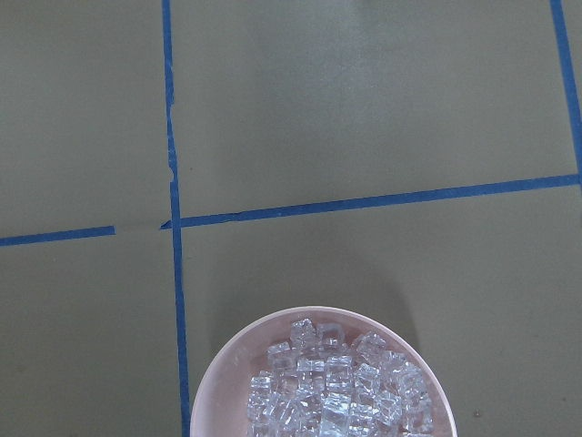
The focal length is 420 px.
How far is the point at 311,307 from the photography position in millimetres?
324

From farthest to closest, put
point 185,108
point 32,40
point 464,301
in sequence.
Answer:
1. point 32,40
2. point 185,108
3. point 464,301

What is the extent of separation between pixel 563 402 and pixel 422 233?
7.68 inches

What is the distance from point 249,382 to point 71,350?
21.7 centimetres

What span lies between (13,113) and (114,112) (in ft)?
0.44

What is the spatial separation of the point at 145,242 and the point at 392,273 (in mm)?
265

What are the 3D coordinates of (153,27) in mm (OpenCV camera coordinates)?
(-160, -218, 483)

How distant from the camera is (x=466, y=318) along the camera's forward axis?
398mm

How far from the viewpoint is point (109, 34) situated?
491 mm

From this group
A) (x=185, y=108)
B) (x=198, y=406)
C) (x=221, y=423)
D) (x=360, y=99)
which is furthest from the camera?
(x=185, y=108)

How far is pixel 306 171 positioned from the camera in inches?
17.19

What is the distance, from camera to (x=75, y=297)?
46.7 centimetres

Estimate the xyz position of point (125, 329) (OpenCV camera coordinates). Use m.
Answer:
(-0.180, 0.121, 0.454)

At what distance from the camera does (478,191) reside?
407 mm

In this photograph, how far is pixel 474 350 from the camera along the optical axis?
1.293 ft

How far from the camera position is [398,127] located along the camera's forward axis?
425mm

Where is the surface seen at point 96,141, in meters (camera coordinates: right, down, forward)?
(-0.223, -0.086, 0.481)

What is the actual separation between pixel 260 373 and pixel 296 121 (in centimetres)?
25.4

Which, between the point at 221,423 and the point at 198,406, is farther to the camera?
the point at 221,423

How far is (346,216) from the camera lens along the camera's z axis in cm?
42.6

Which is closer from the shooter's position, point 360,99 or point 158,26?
point 360,99

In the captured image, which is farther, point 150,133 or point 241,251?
point 150,133

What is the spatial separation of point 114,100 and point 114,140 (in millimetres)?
47
